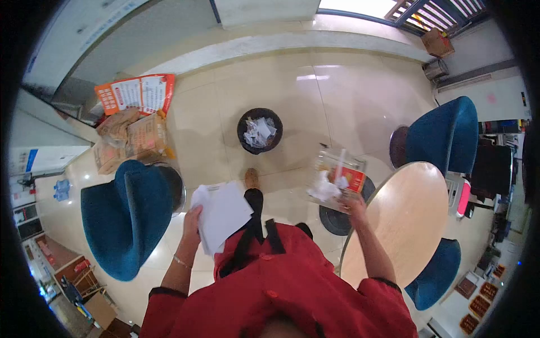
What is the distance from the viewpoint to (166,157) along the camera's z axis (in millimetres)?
1141

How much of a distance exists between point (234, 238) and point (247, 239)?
0.130ft

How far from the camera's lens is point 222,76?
1.214 m

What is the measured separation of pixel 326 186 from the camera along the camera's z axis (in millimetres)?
483

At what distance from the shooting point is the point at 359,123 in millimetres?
1247

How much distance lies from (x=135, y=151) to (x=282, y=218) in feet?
4.112

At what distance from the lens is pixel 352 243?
1.860ft

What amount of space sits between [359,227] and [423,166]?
0.492m

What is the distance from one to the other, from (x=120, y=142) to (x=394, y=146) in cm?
234.2

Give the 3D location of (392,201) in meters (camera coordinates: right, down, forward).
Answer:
(0.485, 0.149, 0.569)

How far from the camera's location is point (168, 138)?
121.9 centimetres

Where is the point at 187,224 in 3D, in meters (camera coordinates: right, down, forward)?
(-0.229, 0.161, 0.404)

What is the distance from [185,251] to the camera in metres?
0.364

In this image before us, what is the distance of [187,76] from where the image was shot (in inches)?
44.46

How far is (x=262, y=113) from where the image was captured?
1021mm

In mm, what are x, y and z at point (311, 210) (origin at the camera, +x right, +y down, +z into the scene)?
(320, 377, 1376)

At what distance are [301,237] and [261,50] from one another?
126.1 centimetres

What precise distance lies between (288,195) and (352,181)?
0.818 meters
